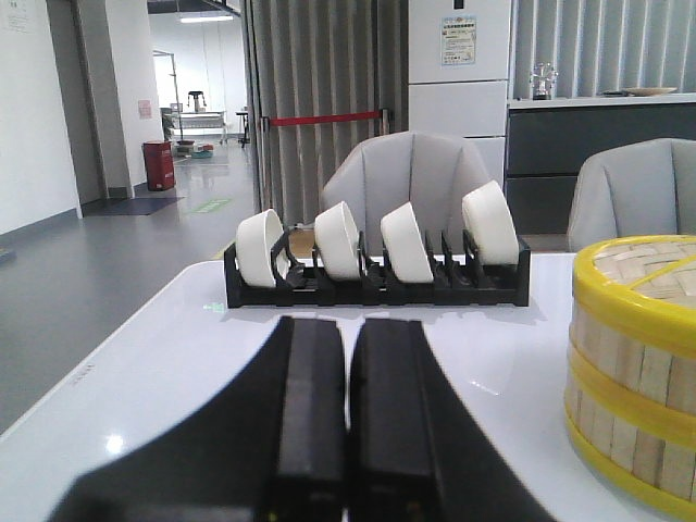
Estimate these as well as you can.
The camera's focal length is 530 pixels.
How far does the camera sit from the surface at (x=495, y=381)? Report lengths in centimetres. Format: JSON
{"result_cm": 52.3}
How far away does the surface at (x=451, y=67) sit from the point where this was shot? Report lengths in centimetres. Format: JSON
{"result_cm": 320.8}
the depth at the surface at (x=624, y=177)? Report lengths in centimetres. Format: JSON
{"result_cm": 105.6}
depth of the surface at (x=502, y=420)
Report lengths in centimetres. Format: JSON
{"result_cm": 46.1}
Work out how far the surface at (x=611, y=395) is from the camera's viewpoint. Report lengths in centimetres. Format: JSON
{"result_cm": 37.2}
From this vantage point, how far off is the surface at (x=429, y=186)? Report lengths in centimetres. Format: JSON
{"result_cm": 156.1}
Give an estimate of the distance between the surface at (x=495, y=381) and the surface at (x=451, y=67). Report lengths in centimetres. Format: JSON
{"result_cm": 296.0}
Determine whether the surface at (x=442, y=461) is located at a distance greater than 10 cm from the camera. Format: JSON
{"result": false}
